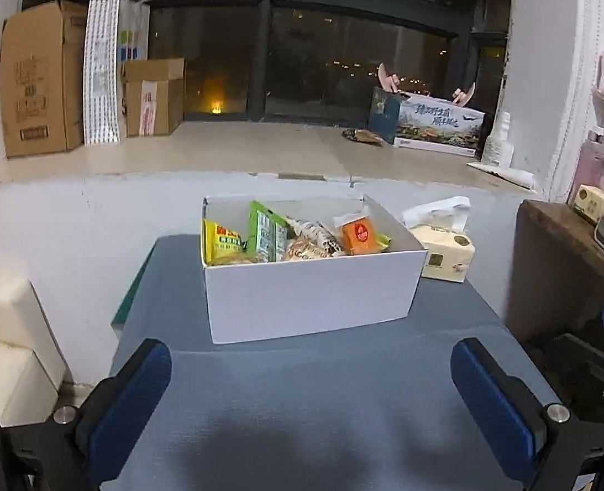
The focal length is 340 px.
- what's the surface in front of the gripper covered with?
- It's covered with a plain blue-grey cloth or similar covering.
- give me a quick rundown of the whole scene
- An open box of packaged snacks sits on a table between two gripper fingers, with a tissue pack beside it. Behind it is a window ledge holding cardboard boxes, a printed carton and a white bottle. It's dark outside, with some lights visible through the window.
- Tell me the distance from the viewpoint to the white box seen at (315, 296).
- 414 mm.
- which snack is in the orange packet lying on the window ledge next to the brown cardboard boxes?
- The orange packet isn't by the cardboard boxes; it's in the open box with the other packets.
